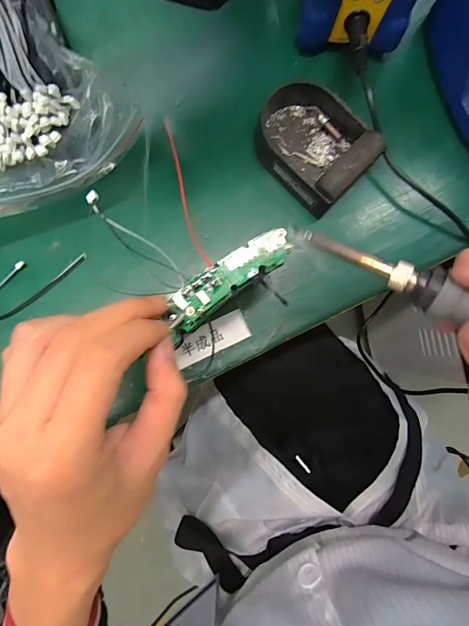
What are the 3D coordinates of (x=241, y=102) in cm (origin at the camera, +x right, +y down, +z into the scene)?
(0.6, -19.7, 33.1)

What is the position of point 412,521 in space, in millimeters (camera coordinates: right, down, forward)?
(191, 223, 380)

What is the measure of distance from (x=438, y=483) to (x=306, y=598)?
0.228 meters

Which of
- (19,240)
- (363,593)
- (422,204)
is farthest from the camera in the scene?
(422,204)

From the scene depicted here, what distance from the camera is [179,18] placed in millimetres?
327

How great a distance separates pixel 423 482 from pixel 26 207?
48.2 centimetres

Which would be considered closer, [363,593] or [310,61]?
[363,593]

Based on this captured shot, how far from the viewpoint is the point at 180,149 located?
31.7 centimetres

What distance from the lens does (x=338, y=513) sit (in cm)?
37.7

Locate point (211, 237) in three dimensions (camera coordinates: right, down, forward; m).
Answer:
(-0.020, -0.066, 0.310)

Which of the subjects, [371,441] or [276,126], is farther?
[371,441]

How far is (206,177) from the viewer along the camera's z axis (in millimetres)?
319

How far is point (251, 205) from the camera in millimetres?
319

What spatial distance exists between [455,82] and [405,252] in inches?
6.00

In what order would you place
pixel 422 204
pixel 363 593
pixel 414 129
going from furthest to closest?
pixel 414 129
pixel 422 204
pixel 363 593

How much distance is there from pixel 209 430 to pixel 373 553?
0.245 metres

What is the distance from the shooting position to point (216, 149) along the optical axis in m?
0.324

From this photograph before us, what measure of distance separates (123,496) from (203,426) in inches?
13.34

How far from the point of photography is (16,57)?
27.3 centimetres

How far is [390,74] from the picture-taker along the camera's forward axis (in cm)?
37.5

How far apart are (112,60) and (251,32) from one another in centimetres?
13.1

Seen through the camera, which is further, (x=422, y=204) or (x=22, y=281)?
(x=422, y=204)

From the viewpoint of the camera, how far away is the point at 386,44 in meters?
0.321
